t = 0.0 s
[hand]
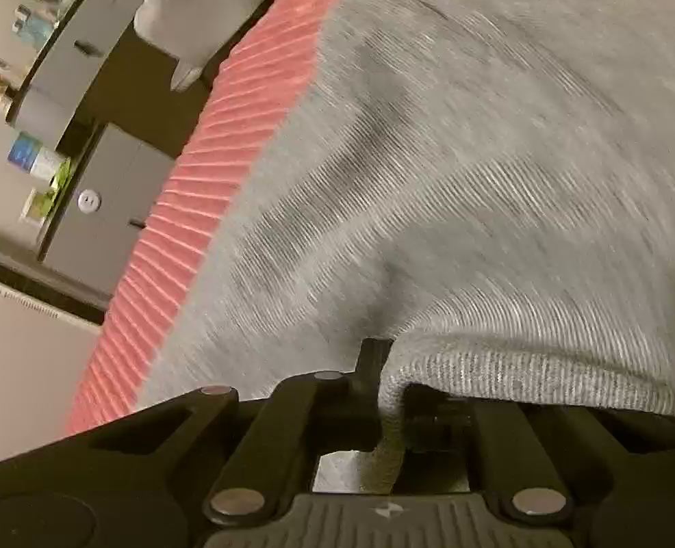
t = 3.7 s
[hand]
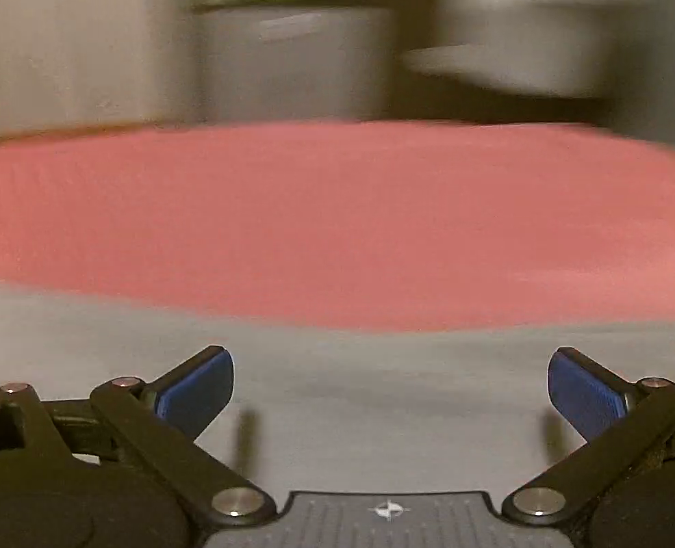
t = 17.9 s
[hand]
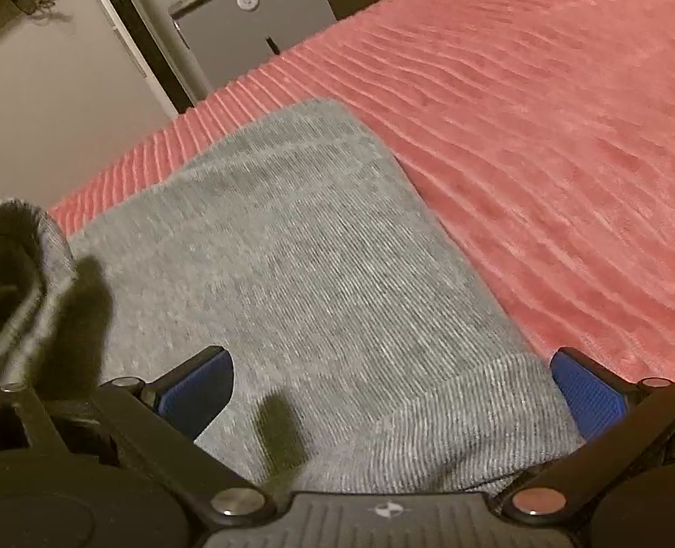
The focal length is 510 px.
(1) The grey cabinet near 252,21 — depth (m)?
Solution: 1.22 meters
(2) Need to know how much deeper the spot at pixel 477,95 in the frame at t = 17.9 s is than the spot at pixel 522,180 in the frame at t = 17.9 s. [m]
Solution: 0.06 meters
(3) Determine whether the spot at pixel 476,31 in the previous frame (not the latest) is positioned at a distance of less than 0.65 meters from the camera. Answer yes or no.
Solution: No
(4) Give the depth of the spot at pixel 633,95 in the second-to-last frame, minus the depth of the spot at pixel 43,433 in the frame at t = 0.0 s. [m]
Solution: -0.49 meters
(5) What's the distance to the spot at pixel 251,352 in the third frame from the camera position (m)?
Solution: 0.20 meters
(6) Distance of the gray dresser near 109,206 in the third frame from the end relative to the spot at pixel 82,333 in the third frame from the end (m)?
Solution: 0.68 meters
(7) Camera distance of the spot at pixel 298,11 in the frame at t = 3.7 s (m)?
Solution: 1.12 meters
